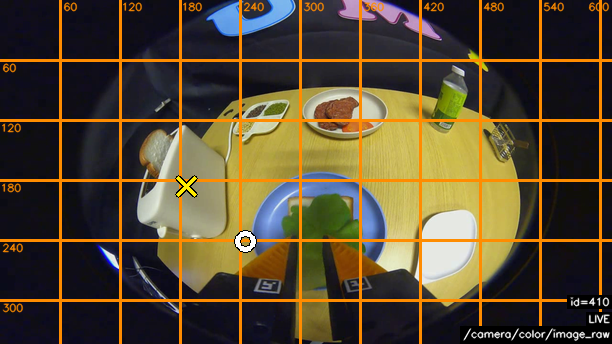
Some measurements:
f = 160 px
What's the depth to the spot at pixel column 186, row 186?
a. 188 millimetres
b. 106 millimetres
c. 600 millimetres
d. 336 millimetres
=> a
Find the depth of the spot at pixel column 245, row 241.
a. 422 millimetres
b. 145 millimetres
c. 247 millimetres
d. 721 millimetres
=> c
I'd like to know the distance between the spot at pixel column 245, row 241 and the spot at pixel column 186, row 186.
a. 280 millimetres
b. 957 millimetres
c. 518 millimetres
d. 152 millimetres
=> d
